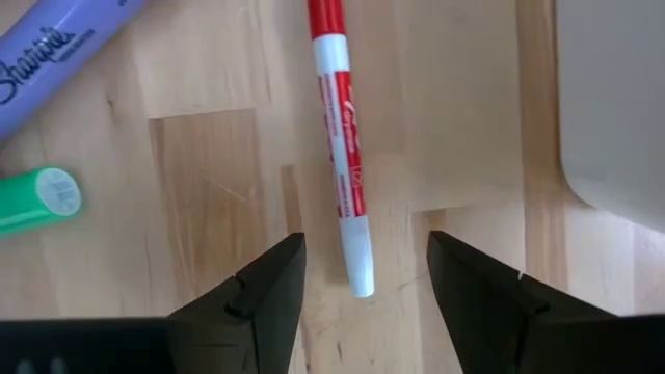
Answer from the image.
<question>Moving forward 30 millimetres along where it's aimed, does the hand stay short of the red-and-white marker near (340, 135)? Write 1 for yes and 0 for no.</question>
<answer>0</answer>
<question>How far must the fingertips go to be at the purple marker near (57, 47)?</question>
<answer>Distance is 113 millimetres.</answer>
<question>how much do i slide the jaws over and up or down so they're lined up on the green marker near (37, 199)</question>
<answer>Move 105 millimetres left and 15 millimetres up.</answer>
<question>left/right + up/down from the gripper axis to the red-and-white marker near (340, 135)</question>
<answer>Move 10 millimetres left and 32 millimetres up.</answer>
